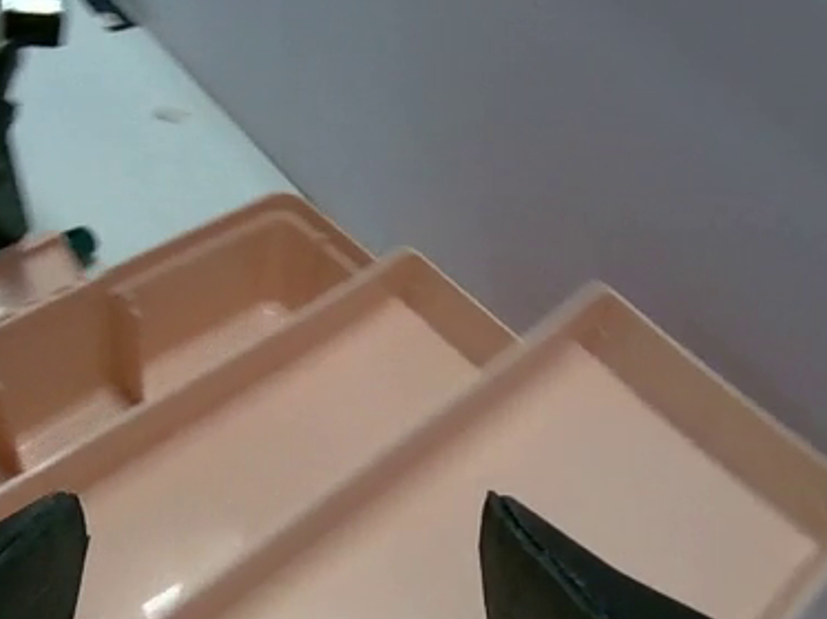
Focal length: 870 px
* **fingers to the top tray at [438, 606] forward along the gripper's axis:** 9.2 cm.
* **lateral correction for the top tray at [438, 606]:** Right: 5.8 cm.
